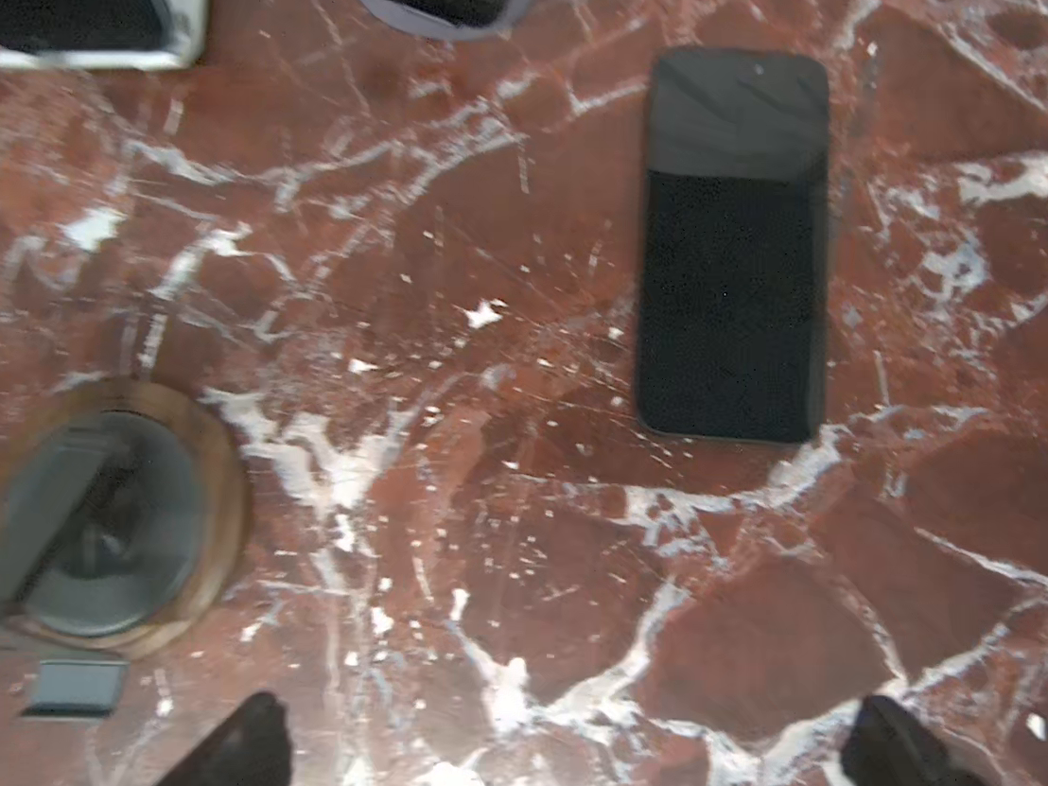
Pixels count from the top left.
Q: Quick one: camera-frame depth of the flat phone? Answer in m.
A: 0.248 m.
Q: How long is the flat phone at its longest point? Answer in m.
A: 0.147 m.
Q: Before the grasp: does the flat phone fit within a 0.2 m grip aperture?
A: Yes.
